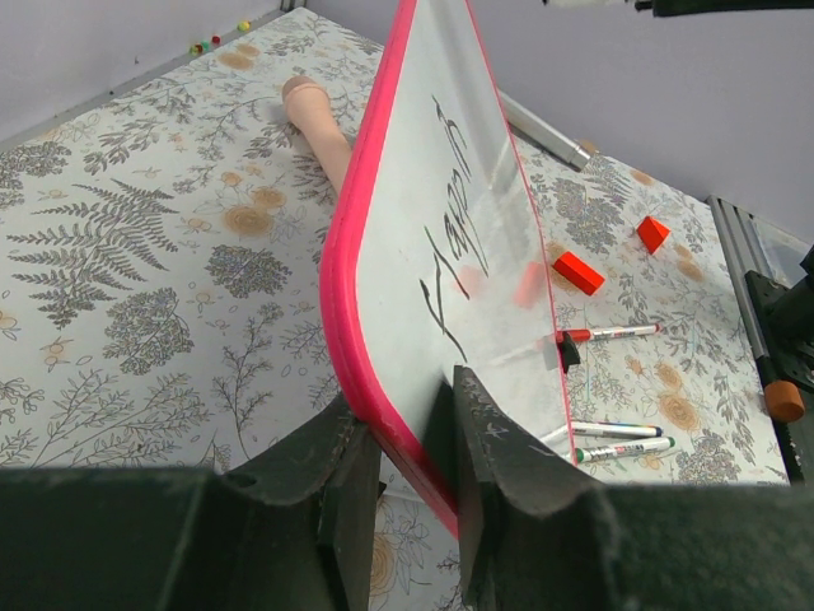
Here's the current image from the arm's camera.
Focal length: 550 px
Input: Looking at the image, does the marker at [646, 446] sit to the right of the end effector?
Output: Yes
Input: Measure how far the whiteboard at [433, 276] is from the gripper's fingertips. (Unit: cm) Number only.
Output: 3.1
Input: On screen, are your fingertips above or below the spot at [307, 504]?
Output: Above
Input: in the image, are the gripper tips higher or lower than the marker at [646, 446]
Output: Higher
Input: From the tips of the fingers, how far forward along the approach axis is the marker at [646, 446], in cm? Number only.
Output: 11.4
